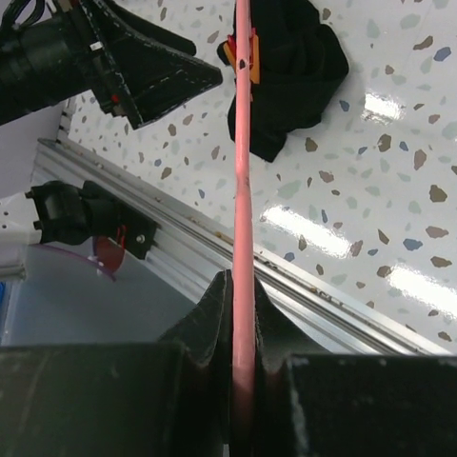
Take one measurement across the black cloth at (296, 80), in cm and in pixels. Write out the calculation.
Actual span ≈ 9.3 cm
Edges: (260, 80), (343, 80)
Apparent span = 343 − 260 = 83 px
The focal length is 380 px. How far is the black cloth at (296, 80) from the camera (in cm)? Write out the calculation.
Depth = focal length × actual span / apparent span = 380 × 9.3 / 83 = 42.6 cm
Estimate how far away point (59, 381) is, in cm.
3.2
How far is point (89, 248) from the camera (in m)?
0.705
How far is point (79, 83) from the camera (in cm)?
29.5
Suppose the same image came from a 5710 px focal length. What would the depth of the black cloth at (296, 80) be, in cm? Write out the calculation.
Depth = focal length × actual span / apparent span = 5710 × 9.3 / 83 = 639.8 cm
